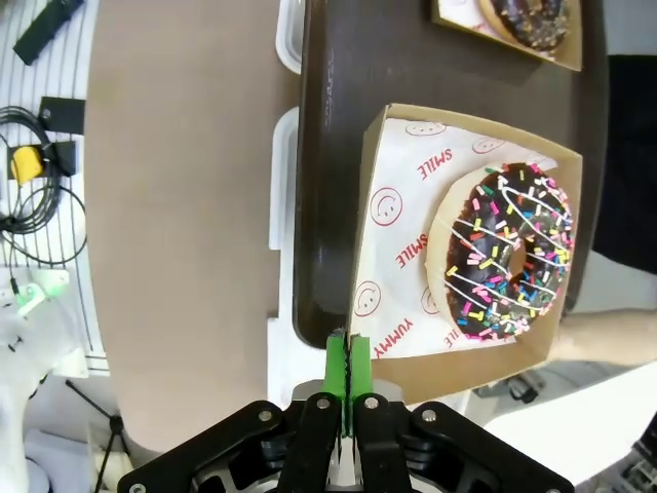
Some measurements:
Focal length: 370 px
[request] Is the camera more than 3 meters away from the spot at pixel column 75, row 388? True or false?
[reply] False.
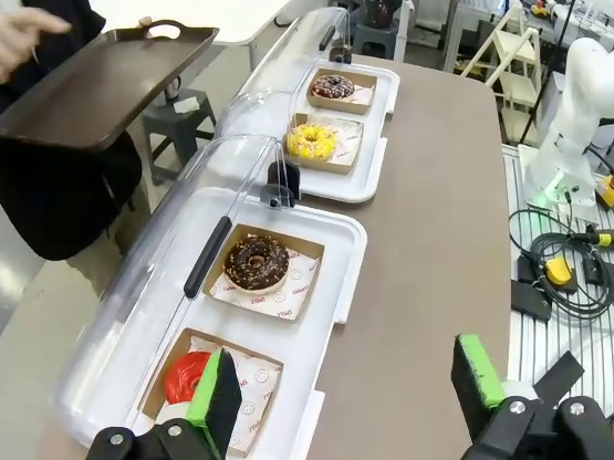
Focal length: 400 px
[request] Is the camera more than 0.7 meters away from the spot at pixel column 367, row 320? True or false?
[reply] False.
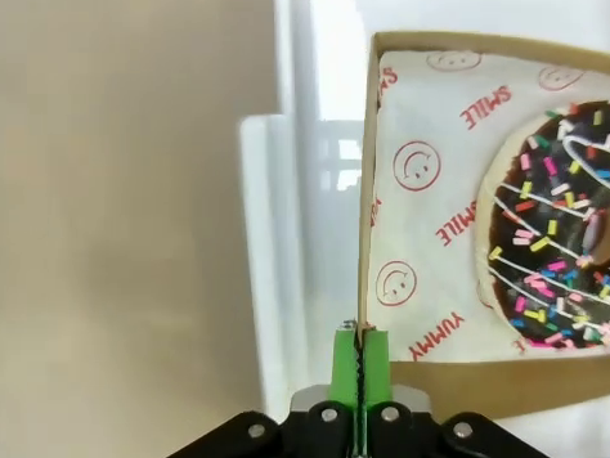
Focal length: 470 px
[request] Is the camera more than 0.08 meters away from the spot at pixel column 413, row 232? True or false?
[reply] True.
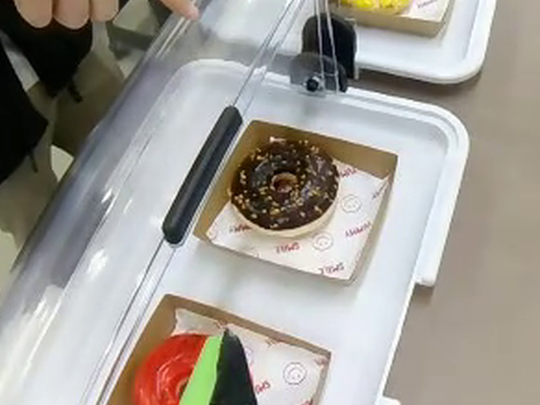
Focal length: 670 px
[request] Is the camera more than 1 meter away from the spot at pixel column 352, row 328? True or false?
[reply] False.
